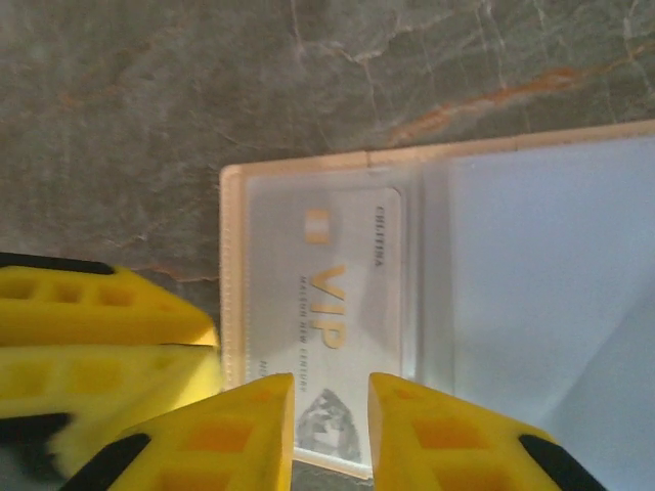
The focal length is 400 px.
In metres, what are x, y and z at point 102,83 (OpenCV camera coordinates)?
(-0.114, -0.079, 0.198)

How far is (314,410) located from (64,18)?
238mm

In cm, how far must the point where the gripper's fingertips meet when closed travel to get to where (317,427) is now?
5.0

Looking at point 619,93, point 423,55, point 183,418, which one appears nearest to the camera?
point 183,418

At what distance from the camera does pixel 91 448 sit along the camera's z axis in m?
0.071

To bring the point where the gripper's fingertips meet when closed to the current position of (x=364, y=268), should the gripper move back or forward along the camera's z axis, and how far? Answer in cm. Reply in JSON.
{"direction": "forward", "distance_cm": 3.1}

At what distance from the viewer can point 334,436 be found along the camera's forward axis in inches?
5.19

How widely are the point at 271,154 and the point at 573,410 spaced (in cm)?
12.2

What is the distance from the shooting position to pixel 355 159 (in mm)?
132

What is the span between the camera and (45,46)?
8.77 inches

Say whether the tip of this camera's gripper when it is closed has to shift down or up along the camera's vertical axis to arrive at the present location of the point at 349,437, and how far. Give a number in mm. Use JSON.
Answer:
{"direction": "down", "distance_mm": 28}

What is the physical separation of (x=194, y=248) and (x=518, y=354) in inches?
5.00

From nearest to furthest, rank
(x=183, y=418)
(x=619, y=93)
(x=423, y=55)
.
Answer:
(x=183, y=418)
(x=619, y=93)
(x=423, y=55)

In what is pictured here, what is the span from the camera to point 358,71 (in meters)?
0.132

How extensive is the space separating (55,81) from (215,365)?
20.6 cm

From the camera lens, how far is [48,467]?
0.068 metres

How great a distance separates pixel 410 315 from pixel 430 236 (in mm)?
24

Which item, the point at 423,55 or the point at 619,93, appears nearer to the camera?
the point at 619,93

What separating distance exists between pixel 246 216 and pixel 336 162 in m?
0.040

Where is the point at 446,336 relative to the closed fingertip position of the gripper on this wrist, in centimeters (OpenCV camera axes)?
(3.2, -0.9, 2.0)

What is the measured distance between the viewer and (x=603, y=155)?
0.096m

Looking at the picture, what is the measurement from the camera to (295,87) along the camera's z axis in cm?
14.4

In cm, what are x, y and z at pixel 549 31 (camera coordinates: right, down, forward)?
(5.8, -5.6, 10.5)

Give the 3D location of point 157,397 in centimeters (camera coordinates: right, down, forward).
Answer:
(-3.7, 3.3, 8.4)

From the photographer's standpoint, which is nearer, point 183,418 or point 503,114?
point 183,418

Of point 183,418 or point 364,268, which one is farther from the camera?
point 364,268

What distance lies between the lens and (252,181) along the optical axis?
149mm
